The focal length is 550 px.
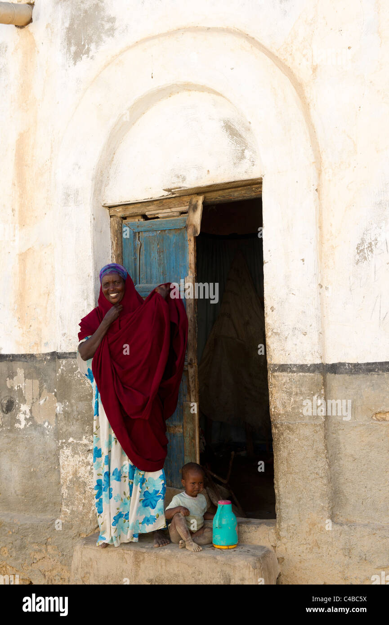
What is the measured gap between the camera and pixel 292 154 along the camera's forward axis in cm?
345

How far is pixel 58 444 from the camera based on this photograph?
4.24 meters

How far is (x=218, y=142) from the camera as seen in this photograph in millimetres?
3855

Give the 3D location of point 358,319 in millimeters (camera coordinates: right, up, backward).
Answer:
(966, -44, -3273)

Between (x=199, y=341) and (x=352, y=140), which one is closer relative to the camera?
(x=352, y=140)

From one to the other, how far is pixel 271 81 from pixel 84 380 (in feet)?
7.97

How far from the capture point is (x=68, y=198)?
4227mm

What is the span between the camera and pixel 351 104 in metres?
3.30

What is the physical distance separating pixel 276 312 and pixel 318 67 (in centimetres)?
152

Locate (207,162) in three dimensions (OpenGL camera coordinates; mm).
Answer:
(88, 1049, -3879)

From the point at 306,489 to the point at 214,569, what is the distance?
2.37 feet

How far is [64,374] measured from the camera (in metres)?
4.19

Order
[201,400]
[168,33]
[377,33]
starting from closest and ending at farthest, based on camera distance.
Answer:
[377,33], [168,33], [201,400]

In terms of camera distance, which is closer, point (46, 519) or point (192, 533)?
point (192, 533)

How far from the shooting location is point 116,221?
14.3 ft

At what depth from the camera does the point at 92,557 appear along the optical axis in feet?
12.0

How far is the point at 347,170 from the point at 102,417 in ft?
7.31

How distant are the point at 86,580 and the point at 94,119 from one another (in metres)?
3.25

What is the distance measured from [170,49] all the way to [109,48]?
489 millimetres

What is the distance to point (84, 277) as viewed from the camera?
13.6 feet

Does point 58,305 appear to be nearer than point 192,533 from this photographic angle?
No

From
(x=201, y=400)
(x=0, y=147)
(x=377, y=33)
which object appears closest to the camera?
(x=377, y=33)

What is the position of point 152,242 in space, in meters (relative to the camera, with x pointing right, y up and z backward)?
(-0.32, 0.53, -4.21)
